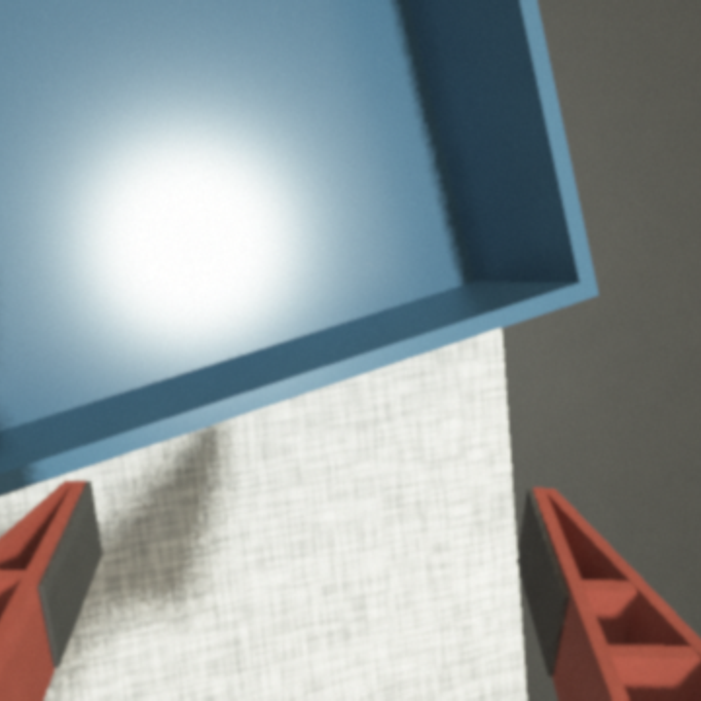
What's the offset between my fingertips and the spot at pixel (390,575), per axis of my own frame?
A) 23 mm left; 127 mm up; 126 mm forward
B) 23 mm right; 127 mm up; 126 mm forward
C) 23 mm right; 127 mm down; 126 mm forward
D) 23 mm left; 127 mm down; 126 mm forward
C) 23 mm right; 127 mm down; 126 mm forward
Figure out the distance from the fingertips to the spot at pixel (187,635).
A) 170 mm
B) 92 mm
A) 170 mm
How far left/right must the TCP travel to sit in line with the bin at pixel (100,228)?
A) 70 mm right
B) 70 mm left
B) 70 mm left
Given the gripper's current pointing direction, how far ahead of the fingertips is the bin?
A) 71 mm
B) 198 mm
C) 140 mm
D) 100 mm
C) 140 mm
Robot, is the spot at pixel (0,503) under 70 mm from your finger tips?
A) Yes
B) No
B) No
